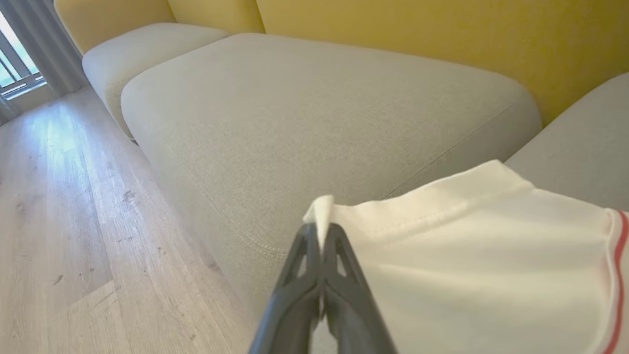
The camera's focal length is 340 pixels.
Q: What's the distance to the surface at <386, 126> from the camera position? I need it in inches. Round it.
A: ~20 in
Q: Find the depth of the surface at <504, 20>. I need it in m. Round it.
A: ~0.59 m
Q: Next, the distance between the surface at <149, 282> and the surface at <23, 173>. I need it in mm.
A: ~1338 mm
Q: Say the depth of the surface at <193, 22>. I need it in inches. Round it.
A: ~76 in
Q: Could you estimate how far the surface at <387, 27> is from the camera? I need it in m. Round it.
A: ~0.83 m
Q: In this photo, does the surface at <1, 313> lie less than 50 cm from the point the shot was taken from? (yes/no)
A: no
